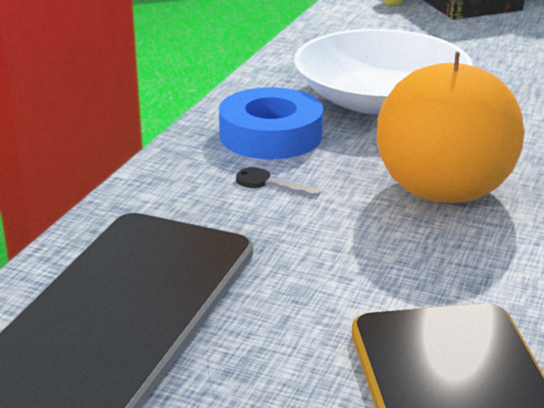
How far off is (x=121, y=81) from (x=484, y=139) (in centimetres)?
169.0

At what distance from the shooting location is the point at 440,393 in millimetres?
405

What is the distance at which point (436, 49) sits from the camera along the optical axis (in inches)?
27.38

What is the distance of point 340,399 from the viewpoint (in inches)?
16.32

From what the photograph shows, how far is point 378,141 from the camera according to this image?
1.792ft

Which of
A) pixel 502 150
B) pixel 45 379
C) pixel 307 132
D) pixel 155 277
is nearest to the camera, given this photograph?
pixel 45 379

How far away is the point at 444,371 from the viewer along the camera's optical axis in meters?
0.42

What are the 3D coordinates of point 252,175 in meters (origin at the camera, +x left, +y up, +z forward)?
(0.011, 0.016, 0.576)

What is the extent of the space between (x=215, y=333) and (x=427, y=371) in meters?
0.10

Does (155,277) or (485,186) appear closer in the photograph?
(155,277)

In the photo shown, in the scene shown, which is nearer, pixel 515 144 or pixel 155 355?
pixel 155 355

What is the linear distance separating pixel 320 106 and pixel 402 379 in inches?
9.70

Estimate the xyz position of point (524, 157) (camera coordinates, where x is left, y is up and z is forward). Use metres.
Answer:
(-0.151, 0.028, 0.603)

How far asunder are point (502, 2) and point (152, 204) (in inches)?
15.84

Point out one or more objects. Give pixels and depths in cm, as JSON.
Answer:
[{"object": "bowl", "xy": [368, 64], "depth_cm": 70.7}]

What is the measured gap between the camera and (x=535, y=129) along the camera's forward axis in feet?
2.09

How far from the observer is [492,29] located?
793mm

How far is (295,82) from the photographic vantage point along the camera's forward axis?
701 mm
